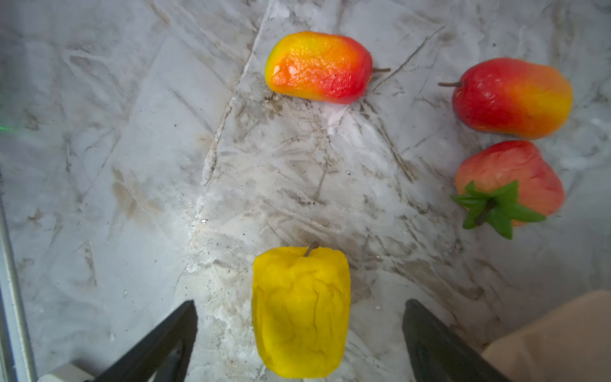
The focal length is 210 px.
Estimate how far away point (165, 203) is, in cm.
18.0
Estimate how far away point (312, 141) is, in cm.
18.5
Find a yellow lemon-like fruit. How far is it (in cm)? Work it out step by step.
Position in the image: (302, 277)
Endpoints: (252, 310), (349, 310)
Apparent size = 349 - 252 = 97 px
True size ~ 5.4 cm
Depth = focal length * true size / apparent size = 210 * 5.4 / 97 = 11.7 cm
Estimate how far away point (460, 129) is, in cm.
18.5
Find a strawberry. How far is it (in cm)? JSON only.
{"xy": [508, 185], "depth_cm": 13.4}
